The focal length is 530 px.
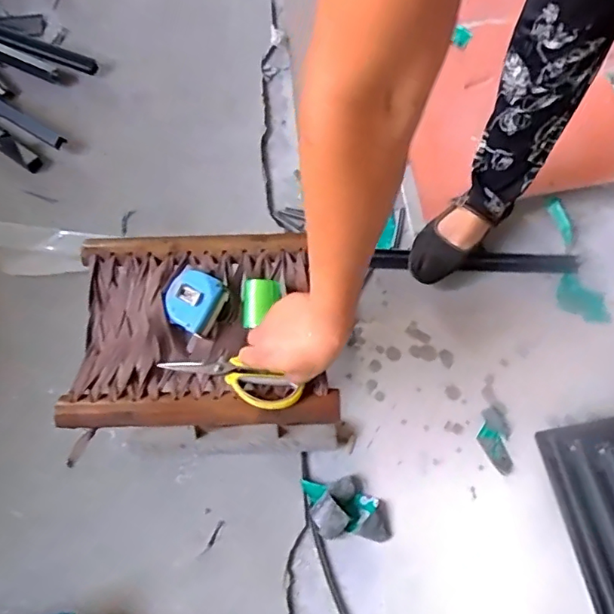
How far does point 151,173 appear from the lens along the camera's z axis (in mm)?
1162

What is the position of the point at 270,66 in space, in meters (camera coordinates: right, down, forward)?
(-0.078, -0.509, 1.125)

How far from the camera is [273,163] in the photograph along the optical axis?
3.406 ft

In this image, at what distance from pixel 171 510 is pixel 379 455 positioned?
324mm

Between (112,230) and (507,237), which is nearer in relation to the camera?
(507,237)

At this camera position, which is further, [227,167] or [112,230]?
[227,167]

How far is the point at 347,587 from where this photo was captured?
2.500 feet

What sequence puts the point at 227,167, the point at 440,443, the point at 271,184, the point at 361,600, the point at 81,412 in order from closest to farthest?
the point at 81,412 → the point at 361,600 → the point at 440,443 → the point at 271,184 → the point at 227,167

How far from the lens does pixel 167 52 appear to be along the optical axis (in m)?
1.189

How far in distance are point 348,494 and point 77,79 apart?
3.149 ft

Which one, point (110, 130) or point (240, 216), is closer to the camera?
point (110, 130)

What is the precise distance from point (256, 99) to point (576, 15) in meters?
0.907

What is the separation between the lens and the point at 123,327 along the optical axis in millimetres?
643

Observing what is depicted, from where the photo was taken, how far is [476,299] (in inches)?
36.72

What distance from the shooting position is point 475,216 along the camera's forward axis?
2.976ft

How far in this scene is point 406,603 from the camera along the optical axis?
75.4 cm

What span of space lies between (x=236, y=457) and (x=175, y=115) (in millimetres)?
780

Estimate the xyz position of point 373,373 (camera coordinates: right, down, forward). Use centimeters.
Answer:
(11.0, 11.0, 87.5)

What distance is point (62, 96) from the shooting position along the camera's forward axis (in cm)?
106.7

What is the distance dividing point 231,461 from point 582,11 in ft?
2.382

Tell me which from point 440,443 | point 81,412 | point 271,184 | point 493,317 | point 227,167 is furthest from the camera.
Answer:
point 227,167

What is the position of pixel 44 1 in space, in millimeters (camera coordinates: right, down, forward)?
(-581, -674, 1174)

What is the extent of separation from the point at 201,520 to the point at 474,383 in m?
0.476
